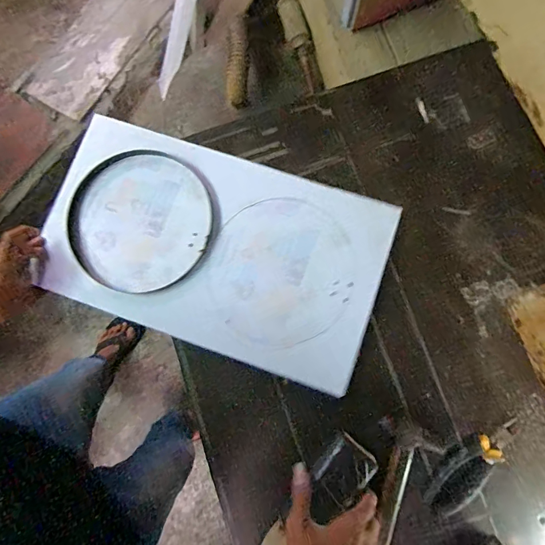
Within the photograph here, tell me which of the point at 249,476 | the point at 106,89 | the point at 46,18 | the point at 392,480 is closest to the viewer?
the point at 392,480

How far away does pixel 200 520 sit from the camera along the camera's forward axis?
4.204 feet

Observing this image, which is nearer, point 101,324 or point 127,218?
point 127,218

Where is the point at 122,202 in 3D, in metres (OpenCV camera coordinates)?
(-0.213, -0.100, 0.578)

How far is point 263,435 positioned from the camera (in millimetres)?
580

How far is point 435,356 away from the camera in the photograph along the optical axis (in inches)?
21.78

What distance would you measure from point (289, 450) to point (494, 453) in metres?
0.26

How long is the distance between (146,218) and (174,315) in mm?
144

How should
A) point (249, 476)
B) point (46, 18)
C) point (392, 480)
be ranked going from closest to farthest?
point (392, 480), point (249, 476), point (46, 18)

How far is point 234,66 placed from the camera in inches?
40.23

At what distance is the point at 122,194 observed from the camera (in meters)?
0.58

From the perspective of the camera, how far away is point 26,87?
1.34m

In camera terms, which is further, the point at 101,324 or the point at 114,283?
the point at 101,324

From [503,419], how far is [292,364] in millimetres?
277

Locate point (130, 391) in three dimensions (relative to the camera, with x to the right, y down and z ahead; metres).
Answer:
(-0.470, 0.394, 1.347)

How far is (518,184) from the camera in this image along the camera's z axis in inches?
21.71

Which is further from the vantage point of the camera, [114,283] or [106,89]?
[106,89]

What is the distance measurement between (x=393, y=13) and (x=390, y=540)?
89.3 centimetres

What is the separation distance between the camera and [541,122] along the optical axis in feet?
1.28

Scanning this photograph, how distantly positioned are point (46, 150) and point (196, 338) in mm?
1160

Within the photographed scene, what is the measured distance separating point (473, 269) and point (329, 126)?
0.945ft

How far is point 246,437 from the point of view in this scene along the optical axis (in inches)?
22.95

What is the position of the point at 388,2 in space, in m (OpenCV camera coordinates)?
(0.224, -0.520, 0.781)
